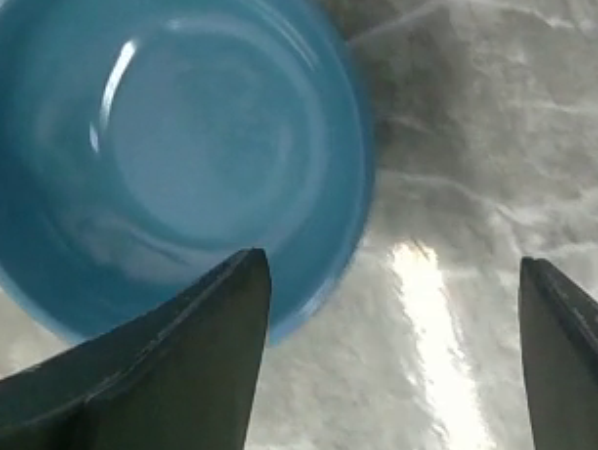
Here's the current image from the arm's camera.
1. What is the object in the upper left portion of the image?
A blue bowl.
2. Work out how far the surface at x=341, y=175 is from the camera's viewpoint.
The image puts the surface at x=341, y=175 at a depth of 8.7 inches.
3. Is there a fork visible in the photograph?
No, there is not.
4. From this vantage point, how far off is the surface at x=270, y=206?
From the viewpoint of this photo, the surface at x=270, y=206 is 9.5 inches away.
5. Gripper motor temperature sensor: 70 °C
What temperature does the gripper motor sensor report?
The gripper motor sensor reports a temperature of 70 °C.
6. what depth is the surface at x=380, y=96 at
In camera coordinates, the surface at x=380, y=96 has a depth of 9.1 inches.
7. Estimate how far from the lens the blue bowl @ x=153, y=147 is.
The blue bowl @ x=153, y=147 is at a depth of 9.7 inches.
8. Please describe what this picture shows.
The picture shows a glossy blue bowl on a grey, marble-patterned surface, with two dark gripper fingers at the lower edges of the view.
